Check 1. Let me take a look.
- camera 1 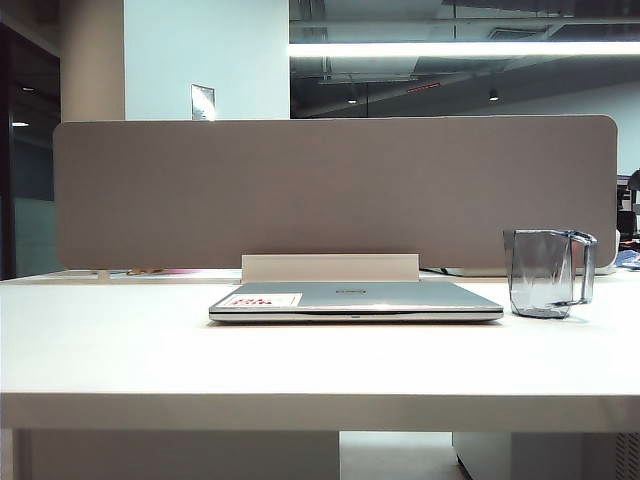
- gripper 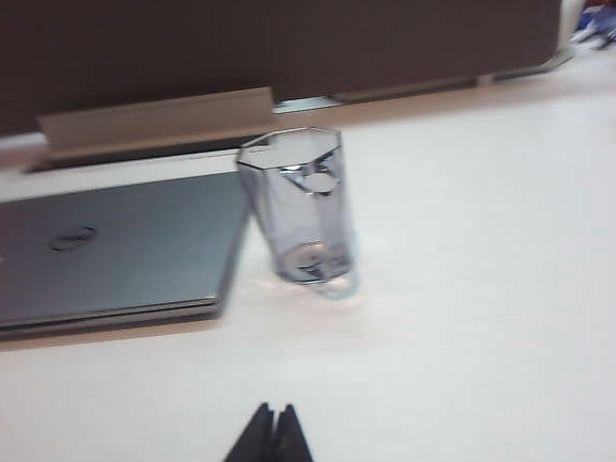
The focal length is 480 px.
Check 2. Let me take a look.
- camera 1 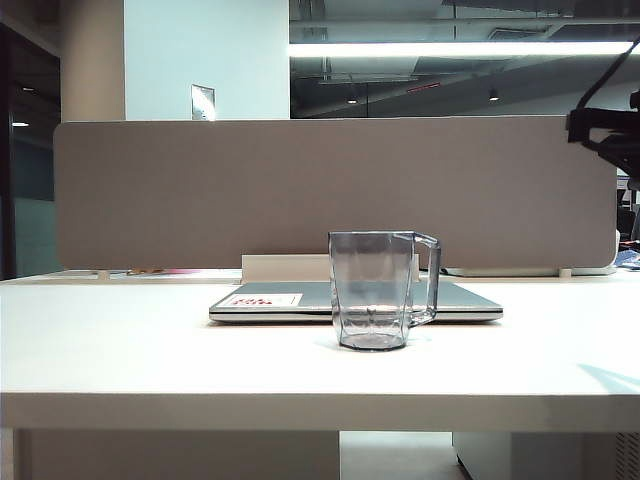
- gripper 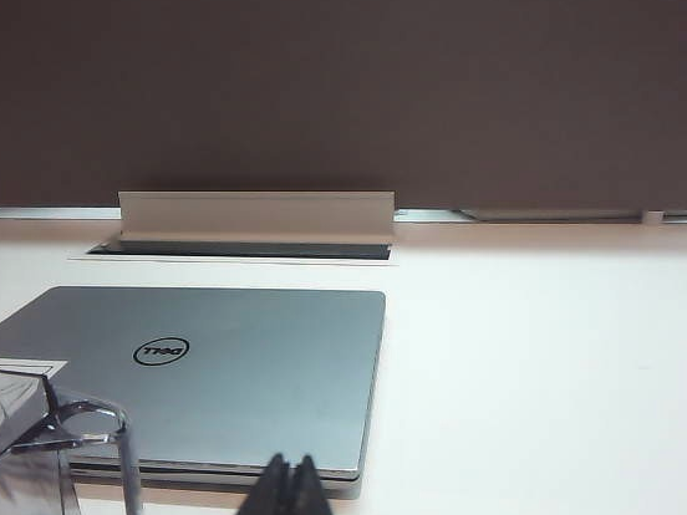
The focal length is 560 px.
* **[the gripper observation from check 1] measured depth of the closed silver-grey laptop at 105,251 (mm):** 439
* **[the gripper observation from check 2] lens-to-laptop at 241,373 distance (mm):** 395
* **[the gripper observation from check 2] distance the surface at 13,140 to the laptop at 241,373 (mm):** 603
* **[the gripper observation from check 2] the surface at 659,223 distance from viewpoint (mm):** 707
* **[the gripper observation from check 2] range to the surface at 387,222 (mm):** 713
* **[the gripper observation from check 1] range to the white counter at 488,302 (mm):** 327
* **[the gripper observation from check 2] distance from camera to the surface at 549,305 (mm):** 516
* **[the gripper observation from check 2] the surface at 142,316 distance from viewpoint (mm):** 484
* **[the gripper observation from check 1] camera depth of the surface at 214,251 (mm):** 408
